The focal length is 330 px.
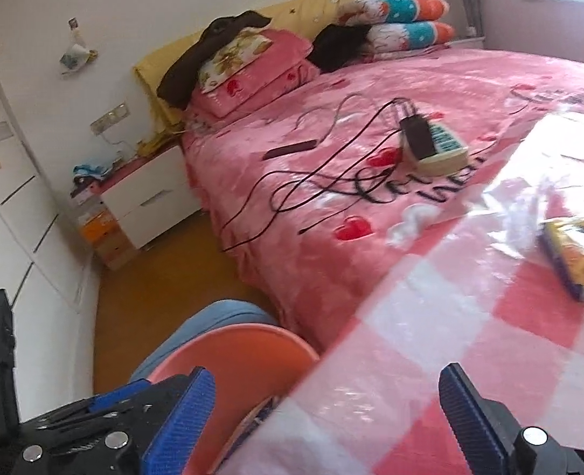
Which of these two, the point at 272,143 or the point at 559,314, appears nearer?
the point at 559,314

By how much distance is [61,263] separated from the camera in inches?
56.76

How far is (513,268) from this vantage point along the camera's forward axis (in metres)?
0.184

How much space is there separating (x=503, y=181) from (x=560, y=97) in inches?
29.25

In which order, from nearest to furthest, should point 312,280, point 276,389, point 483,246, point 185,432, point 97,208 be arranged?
point 185,432
point 483,246
point 276,389
point 312,280
point 97,208

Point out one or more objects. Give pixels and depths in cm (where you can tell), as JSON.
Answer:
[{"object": "pink checked table", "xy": [435, 411]}, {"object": "bin", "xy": [241, 351], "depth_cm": 34.7}]

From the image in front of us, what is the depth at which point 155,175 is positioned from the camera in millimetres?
1643

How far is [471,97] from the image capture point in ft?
2.513

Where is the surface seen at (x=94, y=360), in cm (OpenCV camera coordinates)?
(-91.5, 51.0, 123.3)

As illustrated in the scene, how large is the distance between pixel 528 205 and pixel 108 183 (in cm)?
188.2

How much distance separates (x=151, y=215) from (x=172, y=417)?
181.8cm

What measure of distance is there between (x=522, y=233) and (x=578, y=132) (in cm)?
26.0

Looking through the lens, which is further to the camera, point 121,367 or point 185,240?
point 185,240

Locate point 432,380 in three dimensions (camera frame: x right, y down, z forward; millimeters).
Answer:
(70, 71, 145)

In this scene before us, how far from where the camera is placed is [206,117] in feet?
4.968

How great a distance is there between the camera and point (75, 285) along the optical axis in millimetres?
1477

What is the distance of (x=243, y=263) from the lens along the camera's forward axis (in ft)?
2.881

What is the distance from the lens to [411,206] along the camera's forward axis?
0.440 meters
